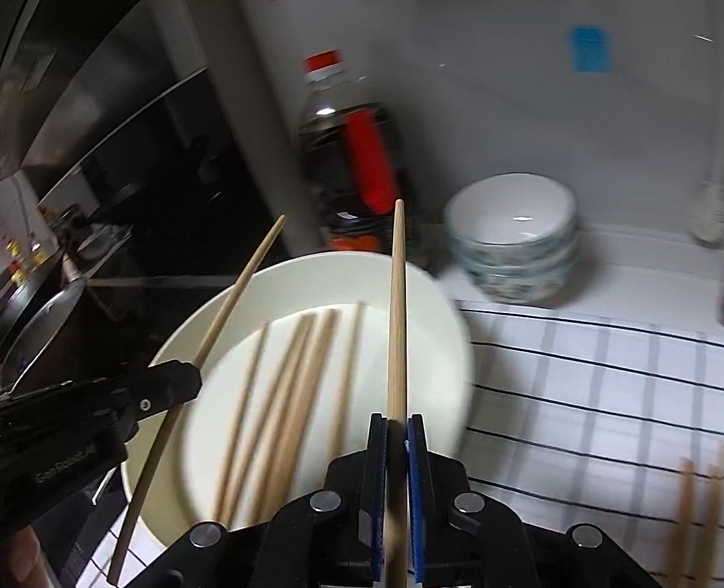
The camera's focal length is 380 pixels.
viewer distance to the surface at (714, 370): 8.1 inches.
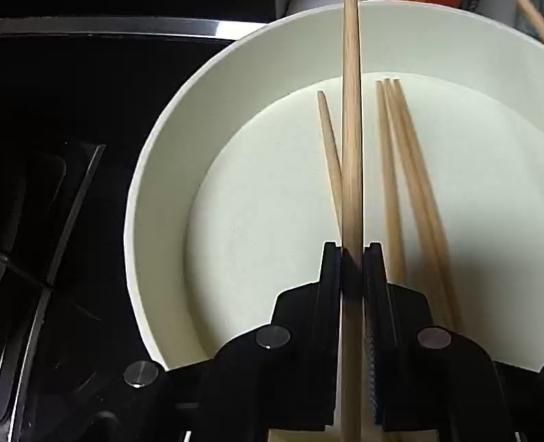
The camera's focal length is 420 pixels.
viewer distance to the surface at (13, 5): 14.7 inches.
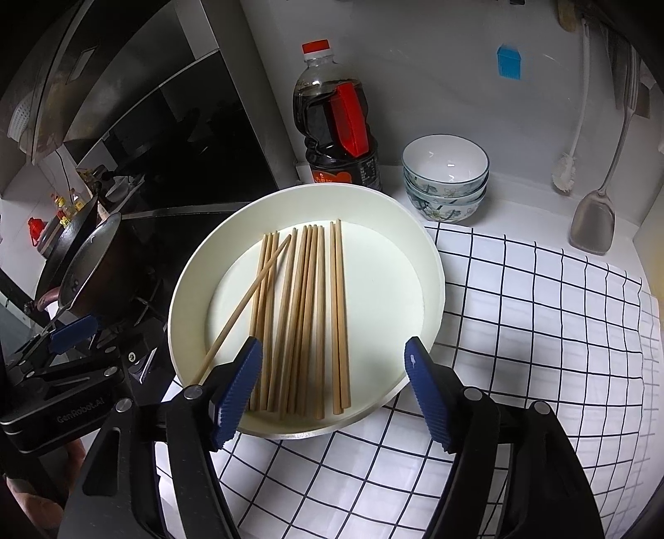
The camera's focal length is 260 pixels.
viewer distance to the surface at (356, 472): 7.7 inches.
